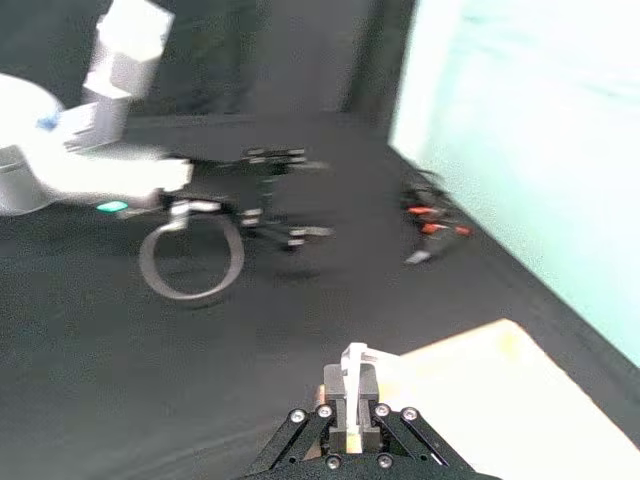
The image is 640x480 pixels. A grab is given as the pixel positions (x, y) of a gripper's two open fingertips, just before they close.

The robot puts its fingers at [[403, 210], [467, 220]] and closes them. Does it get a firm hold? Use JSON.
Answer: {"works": true}

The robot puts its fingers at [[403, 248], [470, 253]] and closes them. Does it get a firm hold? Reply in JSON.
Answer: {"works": false, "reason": "off_balance"}

